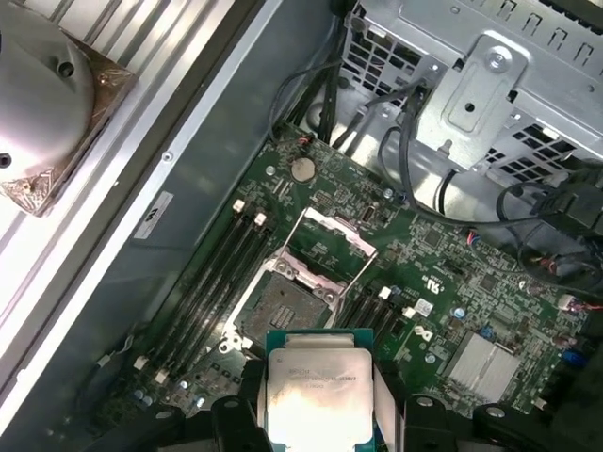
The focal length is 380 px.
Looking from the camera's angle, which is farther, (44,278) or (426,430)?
(44,278)

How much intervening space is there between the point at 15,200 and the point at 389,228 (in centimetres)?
33.1

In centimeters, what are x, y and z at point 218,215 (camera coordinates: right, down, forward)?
(-6.8, -1.3, 31.6)

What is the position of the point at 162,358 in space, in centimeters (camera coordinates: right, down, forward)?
(-11.1, 10.4, 30.3)

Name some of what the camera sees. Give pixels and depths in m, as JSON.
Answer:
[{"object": "cpu cover", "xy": [331, 243], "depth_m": 0.313}, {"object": "heatsink", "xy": [484, 368], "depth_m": 0.294}]

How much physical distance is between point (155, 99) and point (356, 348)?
0.977ft

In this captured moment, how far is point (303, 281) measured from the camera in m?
0.303

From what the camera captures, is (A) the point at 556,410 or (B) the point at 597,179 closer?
(B) the point at 597,179

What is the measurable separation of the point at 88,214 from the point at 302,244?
0.655ft

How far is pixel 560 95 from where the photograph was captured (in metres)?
0.236

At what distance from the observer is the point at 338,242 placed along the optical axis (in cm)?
31.3

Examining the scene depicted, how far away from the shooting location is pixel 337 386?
0.499ft

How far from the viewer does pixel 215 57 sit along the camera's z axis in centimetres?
17.0

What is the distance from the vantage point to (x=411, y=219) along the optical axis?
12.35 inches

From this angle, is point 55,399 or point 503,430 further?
point 55,399

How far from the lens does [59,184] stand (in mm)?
336

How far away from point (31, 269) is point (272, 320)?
0.229 m

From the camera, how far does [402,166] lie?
26.4 centimetres
